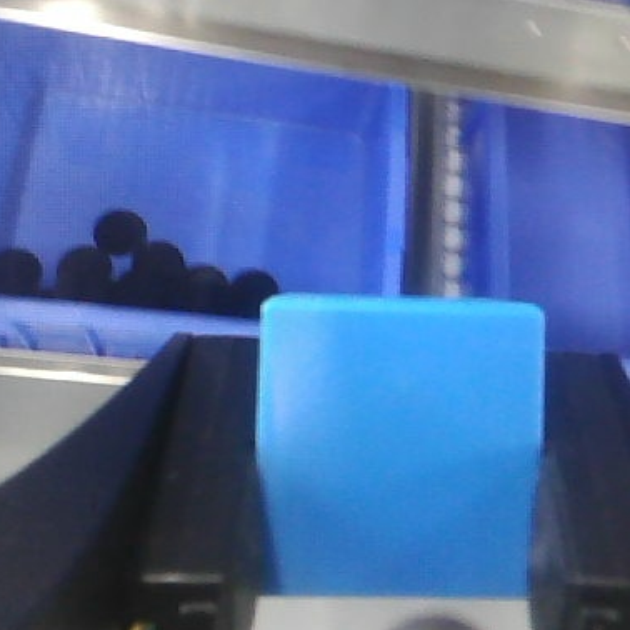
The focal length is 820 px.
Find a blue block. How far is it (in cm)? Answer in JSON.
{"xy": [400, 449], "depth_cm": 10.0}
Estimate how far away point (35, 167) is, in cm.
90.4
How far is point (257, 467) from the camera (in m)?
0.10
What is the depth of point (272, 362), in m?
0.10
